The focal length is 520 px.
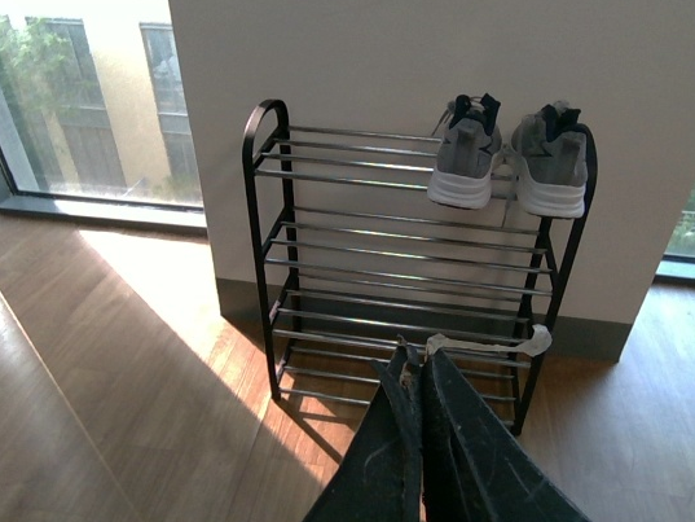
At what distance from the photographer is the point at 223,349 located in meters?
1.14

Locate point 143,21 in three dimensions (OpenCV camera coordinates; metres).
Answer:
(-0.486, -0.570, 1.230)

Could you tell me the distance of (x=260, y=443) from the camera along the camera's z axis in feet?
3.07

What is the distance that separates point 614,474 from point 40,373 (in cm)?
112.6

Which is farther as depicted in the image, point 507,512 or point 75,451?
point 75,451

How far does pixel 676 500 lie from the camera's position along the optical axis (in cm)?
83.0

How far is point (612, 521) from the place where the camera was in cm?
80.6

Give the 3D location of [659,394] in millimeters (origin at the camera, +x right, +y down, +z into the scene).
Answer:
(617, 264, 994)

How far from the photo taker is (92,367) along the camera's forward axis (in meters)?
1.11

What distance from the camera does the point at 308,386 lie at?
3.390ft

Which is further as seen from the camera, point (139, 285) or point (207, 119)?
point (139, 285)

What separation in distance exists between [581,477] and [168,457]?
0.71 m

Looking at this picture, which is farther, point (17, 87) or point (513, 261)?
point (17, 87)

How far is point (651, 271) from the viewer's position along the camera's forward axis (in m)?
0.96

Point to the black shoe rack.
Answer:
(268,255)

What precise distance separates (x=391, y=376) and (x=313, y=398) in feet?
3.15

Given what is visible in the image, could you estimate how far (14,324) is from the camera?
1.23 meters

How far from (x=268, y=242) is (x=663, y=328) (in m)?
0.90
